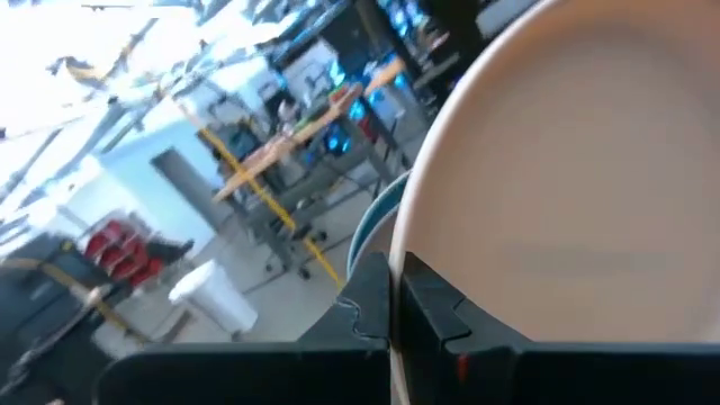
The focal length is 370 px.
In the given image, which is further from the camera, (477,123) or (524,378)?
(477,123)

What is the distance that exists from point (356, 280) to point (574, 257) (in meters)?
0.091

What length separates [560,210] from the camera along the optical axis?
0.130 m

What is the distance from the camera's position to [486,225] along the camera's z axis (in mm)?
122

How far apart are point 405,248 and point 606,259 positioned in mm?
86

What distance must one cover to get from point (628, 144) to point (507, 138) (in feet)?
0.156

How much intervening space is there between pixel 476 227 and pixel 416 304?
0.178 ft

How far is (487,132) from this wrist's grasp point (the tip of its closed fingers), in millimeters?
54

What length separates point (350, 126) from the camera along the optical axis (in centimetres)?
228.8

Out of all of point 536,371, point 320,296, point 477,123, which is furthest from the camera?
point 320,296

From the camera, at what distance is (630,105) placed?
0.425 feet

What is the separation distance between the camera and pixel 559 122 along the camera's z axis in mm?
127

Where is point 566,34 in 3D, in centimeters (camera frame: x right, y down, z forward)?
(6.6, -5.6, 11.8)

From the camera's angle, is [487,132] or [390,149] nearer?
[487,132]

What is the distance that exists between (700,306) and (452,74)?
3.617 ft

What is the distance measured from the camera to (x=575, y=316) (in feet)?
0.429

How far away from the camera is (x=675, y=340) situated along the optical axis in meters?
0.135

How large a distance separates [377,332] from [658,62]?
143mm

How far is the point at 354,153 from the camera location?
2393 mm

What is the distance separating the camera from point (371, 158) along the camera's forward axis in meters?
2.379

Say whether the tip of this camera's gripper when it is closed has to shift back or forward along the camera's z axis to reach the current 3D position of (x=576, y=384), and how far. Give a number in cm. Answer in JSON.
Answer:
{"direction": "back", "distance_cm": 7.3}

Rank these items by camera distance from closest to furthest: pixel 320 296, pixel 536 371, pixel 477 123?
pixel 536 371
pixel 477 123
pixel 320 296

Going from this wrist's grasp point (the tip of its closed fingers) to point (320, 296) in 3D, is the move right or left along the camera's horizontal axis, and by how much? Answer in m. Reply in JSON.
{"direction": "left", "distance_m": 0.332}

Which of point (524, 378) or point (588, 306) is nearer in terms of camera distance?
point (524, 378)

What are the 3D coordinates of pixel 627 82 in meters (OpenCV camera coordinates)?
(0.094, -0.044, 0.128)

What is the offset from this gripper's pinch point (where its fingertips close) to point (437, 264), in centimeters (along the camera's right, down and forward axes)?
(1.3, -0.1, 0.4)

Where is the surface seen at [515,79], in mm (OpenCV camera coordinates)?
(50, -41, 118)
